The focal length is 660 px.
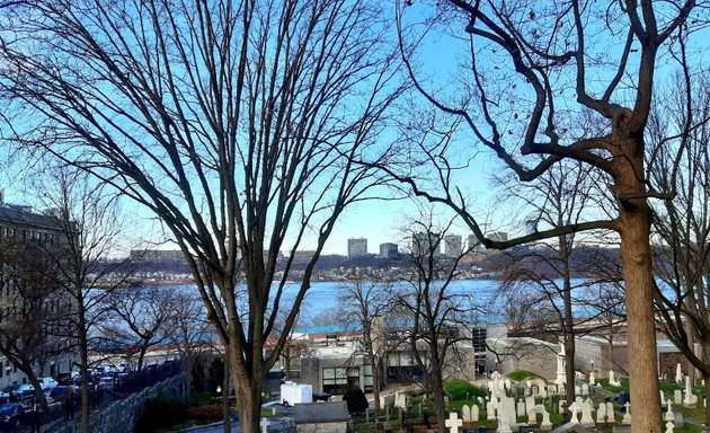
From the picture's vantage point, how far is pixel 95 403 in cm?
2150

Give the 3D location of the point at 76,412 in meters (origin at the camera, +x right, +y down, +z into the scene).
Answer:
(-8.60, 6.03, 20.42)

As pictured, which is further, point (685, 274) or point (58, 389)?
point (58, 389)

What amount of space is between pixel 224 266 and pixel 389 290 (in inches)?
781

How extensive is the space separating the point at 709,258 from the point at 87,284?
19.0 meters

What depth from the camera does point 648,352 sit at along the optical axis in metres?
5.78

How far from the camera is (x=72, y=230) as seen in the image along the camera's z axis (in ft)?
62.5

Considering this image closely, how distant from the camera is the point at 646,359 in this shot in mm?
5758

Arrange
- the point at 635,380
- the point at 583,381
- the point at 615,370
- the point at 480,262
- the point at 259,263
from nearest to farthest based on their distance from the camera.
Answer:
the point at 635,380 < the point at 259,263 < the point at 480,262 < the point at 583,381 < the point at 615,370

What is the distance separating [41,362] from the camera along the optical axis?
2466 cm

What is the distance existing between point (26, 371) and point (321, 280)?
923 centimetres

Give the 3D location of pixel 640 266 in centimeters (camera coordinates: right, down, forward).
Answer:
(250, 44, 579)

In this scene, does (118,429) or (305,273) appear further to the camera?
(118,429)

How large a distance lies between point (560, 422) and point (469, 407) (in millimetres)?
4362

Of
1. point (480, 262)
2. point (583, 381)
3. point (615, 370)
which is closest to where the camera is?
point (480, 262)

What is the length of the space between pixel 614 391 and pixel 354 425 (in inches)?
496

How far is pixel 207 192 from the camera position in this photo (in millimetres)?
6727

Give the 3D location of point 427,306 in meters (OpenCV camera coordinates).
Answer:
(1.86, 2.29, 16.94)

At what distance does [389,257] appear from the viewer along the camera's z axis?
20891 mm

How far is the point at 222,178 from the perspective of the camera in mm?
6613

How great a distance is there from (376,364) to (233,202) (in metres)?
32.3

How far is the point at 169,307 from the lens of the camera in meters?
38.9
